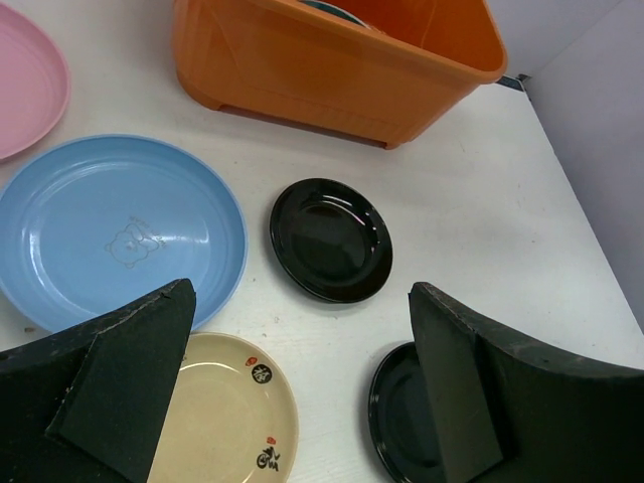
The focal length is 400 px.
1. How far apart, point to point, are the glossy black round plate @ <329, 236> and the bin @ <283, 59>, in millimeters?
~189 mm.
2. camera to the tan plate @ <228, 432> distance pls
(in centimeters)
~32.1 cm.
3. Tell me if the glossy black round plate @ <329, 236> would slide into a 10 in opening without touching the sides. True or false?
True.
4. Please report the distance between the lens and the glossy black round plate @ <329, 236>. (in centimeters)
~44.5 cm.
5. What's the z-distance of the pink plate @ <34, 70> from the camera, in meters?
~0.378 m.
